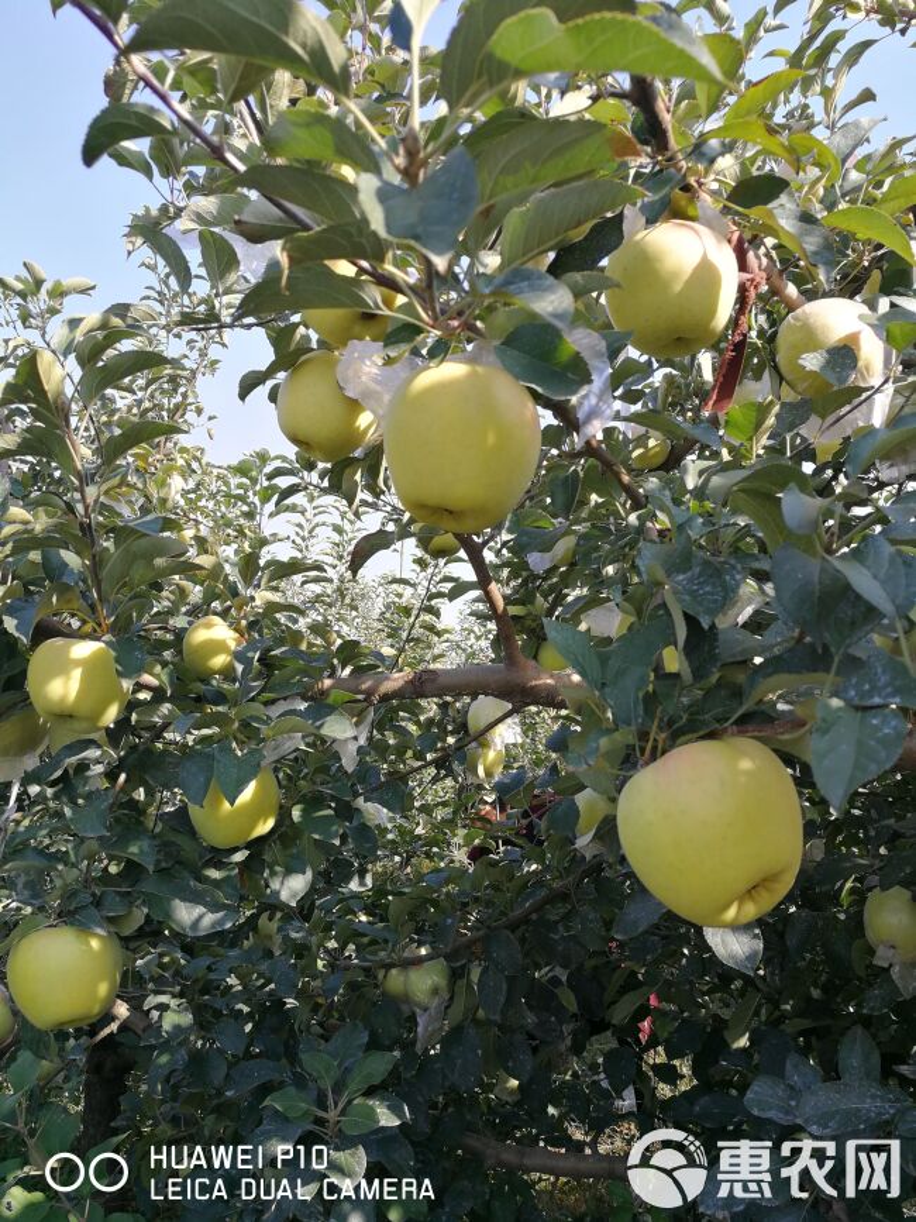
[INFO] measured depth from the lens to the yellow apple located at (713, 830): 23 inches
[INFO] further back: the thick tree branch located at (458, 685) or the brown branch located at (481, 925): the brown branch
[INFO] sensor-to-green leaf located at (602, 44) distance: 20 inches
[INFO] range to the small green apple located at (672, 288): 27 inches
